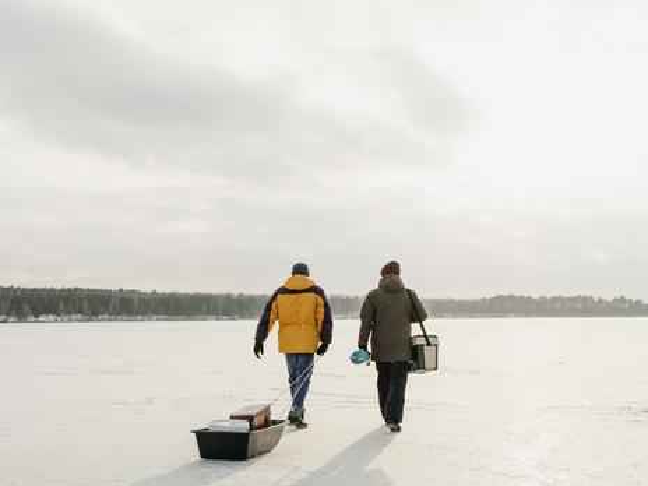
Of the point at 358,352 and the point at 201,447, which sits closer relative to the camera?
the point at 201,447

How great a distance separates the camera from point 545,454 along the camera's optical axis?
634 cm

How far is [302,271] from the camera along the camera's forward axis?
7825 mm

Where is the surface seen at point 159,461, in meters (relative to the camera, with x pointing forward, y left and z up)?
(6.03, 1.48, -1.97)

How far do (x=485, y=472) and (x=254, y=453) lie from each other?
206 cm

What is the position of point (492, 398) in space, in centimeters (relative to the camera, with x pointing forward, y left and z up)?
(1065, -266, -247)

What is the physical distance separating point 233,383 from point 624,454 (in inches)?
319

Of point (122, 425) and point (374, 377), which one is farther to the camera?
point (374, 377)

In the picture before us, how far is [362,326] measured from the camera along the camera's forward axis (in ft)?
26.2

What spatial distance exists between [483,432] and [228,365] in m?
11.1

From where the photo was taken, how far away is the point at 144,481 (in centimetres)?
529

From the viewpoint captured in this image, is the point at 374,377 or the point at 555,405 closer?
the point at 555,405

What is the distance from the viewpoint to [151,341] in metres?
33.7

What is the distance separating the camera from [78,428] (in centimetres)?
784

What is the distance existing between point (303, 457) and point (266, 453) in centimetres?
40

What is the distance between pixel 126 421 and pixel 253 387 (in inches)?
159

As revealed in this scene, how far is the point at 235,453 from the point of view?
6.03 meters

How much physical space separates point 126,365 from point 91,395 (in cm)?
682

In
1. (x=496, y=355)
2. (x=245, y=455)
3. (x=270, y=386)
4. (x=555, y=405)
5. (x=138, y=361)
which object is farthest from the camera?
(x=496, y=355)

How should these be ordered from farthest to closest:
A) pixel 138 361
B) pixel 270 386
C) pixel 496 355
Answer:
1. pixel 496 355
2. pixel 138 361
3. pixel 270 386

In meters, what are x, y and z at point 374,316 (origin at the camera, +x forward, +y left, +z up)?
(7.76, -0.58, -0.85)

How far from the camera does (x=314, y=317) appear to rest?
766 cm

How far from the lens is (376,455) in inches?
248
